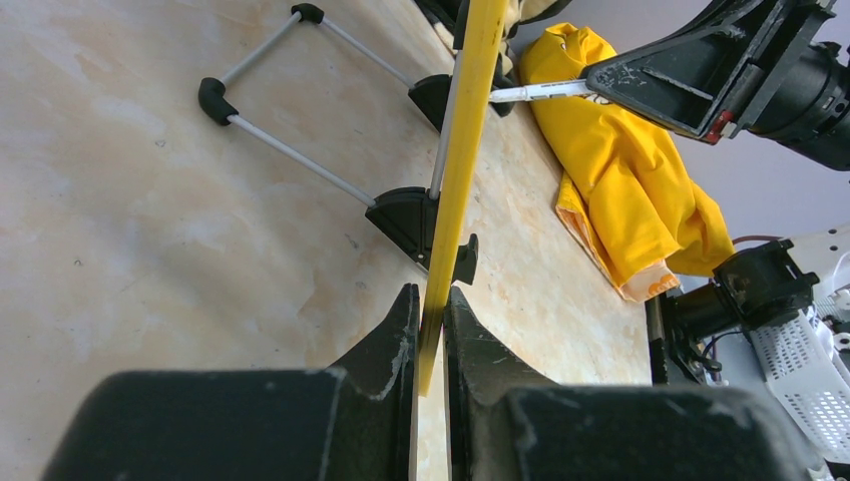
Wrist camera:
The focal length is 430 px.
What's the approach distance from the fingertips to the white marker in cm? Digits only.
18.0
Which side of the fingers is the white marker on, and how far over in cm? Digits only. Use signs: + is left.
-8.6
